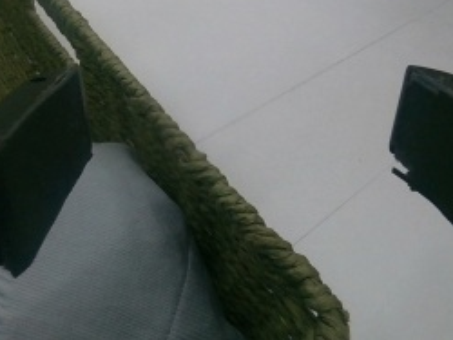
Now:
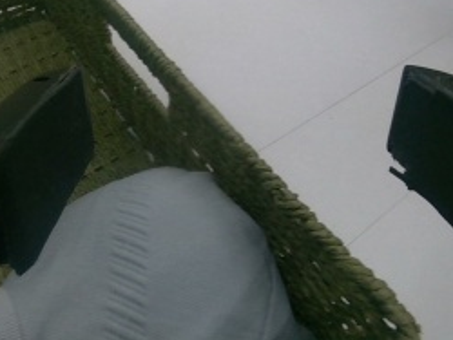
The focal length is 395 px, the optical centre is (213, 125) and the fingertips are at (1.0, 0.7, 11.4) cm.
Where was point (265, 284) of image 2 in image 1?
[176, 271]
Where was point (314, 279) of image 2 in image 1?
[234, 263]
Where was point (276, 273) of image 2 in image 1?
[194, 259]
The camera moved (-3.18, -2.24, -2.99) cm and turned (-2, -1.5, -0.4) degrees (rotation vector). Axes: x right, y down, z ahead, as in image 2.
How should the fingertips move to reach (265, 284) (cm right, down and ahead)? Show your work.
Match in image 1: (176, 271)
Lens distortion: small
Without the rotation = (176, 271) rotated by (2, 1.5, 0.4) degrees = (186, 255)
Disparity in x = 186 - 265 = -79 px
Pixels from centre = 186 - 213 = -27 px
Depth = (focal length * move right - pixels from centre * move ahead) / disparity = (395 * (-3.18) - (-27) * (-2.99)) / (-79) = (-1256.1 - 80.73) / (-79) = -1336.83 / (-79) = 16.9 cm
Right of the camera = (x - centre x) * depth / focal length = (265 - 213) * 16.9 / 395 = 2.2 cm
Down from the camera = (y - centre y) * depth / focal length = (284 - 125) * 16.9 / 395 = 6.8 cm
From the fingertips = (right, down, depth) - fingertips = (2.2, 6.8, 16.9) - (1.0, 0.7, 11.4) = (1.2, 6.1, 5.5) cm
Would the fingertips close on that exact spot? no
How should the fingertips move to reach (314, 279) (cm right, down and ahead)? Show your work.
Match in image 1: (234, 263)
Lens distortion: small
Without the rotation = (234, 263) rotated by (2, 1.5, 0.4) degrees = (243, 248)
Disparity in x = 243 - 314 = -71 px
Pixels from centre = 243 - 213 = 30 px
Depth = (focal length * move right - pixels from centre * move ahead) / disparity = (395 * (-3.18) - 30 * (-2.99)) / (-71) = (-1256.1 - (-89.7)) / (-71) = -1166.4 / (-71) = 16.4 cm
Right of the camera = (x - centre x) * depth / focal length = (314 - 213) * 16.4 / 395 = 4.2 cm
Down from the camera = (y - centre y) * depth / focal length = (279 - 125) * 16.4 / 395 = 6.4 cm
From the fingertips = (right, down, depth) - fingertips = (4.2, 6.4, 16.4) - (1.0, 0.7, 11.4) = (3.2, 5.7, 5.0) cm
Would the fingertips close on that exact spot? no
